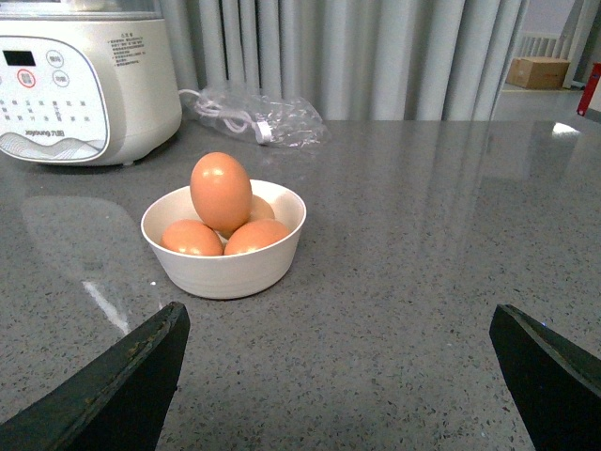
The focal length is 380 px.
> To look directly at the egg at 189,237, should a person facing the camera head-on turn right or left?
Right.
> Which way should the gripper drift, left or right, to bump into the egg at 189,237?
Left.
